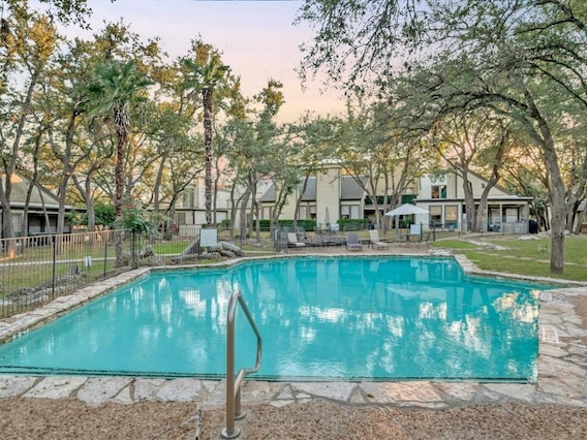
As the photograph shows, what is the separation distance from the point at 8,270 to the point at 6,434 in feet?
18.1

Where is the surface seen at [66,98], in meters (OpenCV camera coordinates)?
(-10.43, -5.59, 16.91)

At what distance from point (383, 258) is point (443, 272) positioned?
3.75 m

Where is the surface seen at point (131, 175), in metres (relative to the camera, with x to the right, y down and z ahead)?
(-11.48, -3.20, 25.96)

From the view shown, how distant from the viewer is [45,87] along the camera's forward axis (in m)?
16.6

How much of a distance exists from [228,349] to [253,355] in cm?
310

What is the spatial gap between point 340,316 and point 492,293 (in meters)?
4.73

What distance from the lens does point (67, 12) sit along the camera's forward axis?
20.5 feet

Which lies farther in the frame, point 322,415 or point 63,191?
point 63,191

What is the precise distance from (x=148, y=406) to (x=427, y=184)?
32.9 m

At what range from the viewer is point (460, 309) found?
8261 millimetres

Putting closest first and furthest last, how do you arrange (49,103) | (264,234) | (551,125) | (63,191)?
(551,125) → (49,103) → (63,191) → (264,234)

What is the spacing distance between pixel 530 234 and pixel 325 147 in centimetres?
1568

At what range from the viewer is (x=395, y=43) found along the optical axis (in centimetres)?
481

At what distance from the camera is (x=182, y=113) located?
21078 mm

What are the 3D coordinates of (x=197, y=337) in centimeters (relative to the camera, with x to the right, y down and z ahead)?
(-169, 208, 644)

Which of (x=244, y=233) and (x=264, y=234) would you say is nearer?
(x=244, y=233)

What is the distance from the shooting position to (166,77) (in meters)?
18.3

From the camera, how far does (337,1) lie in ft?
13.9

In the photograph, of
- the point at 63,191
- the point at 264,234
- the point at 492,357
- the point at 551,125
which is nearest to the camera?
the point at 492,357

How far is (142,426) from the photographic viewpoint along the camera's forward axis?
9.96ft

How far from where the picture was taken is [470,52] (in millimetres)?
6700

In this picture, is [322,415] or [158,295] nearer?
[322,415]
